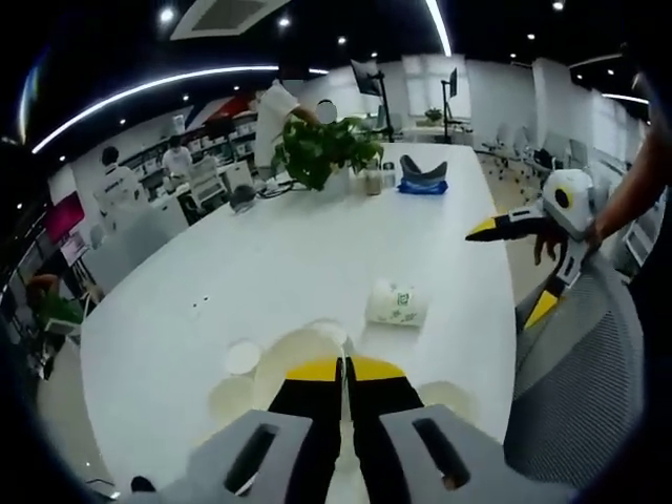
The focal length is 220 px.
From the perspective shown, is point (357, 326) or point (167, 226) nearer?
point (357, 326)

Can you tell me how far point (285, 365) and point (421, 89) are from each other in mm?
6013

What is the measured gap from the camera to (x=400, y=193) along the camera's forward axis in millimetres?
754

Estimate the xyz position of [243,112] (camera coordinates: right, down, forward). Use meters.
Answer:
(-2.635, -3.728, 4.699)

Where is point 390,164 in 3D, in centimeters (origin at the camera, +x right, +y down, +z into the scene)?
(18.8, -33.4, 79.1)

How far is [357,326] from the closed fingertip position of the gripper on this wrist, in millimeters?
228

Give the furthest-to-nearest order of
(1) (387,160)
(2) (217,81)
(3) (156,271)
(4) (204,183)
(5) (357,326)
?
(2) (217,81) → (4) (204,183) → (1) (387,160) → (3) (156,271) → (5) (357,326)

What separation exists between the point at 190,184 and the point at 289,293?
8.981 ft

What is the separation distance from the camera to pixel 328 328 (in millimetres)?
246

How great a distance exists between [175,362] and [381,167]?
86.1 centimetres

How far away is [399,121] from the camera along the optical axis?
4313mm

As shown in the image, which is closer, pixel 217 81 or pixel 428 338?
pixel 428 338

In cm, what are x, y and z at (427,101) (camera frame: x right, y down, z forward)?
(211.6, -366.1, 420.4)

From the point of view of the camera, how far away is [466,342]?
0.27m

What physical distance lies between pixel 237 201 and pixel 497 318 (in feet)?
3.14

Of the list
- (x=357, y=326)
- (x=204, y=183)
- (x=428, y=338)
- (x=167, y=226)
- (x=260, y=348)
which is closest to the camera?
(x=260, y=348)

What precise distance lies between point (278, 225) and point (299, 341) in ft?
1.98

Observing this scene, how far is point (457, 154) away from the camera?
1.21m

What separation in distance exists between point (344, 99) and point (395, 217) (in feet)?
18.92

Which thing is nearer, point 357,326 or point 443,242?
point 357,326

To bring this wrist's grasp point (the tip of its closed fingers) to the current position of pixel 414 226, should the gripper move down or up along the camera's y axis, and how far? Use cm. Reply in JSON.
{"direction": "up", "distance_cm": 11.6}

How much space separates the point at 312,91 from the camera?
5.07 metres

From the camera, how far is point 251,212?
86.0 centimetres

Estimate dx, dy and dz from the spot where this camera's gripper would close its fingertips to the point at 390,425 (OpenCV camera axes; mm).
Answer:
(17, 1, -75)

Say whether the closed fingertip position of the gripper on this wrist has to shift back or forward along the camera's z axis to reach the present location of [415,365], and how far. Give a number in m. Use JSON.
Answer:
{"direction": "forward", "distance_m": 0.139}

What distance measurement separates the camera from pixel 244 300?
0.43 meters

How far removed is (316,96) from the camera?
5.10 meters
